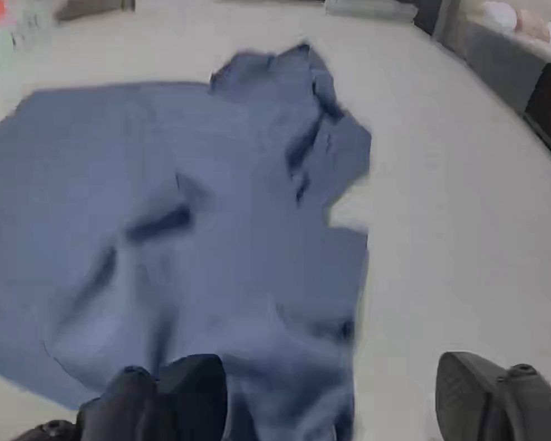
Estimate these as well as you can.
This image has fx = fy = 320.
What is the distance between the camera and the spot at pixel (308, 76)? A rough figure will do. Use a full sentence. The distance between the lens and the spot at pixel (308, 76) is 42 centimeters.
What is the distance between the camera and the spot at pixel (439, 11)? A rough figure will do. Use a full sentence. The distance between the lens and the spot at pixel (439, 11) is 220 centimeters.
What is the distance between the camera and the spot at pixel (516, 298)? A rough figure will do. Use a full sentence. The distance between the lens and the spot at pixel (516, 298) is 19 centimeters.
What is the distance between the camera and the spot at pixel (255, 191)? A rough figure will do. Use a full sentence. The distance between the lens and the spot at pixel (255, 191) is 26 centimeters.
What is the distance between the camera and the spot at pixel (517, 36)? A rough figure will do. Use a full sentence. The distance between the lens and the spot at pixel (517, 36) is 150 centimeters.
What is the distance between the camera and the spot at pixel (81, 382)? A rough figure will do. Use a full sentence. The distance between the lens and the spot at pixel (81, 382) is 15 centimeters.
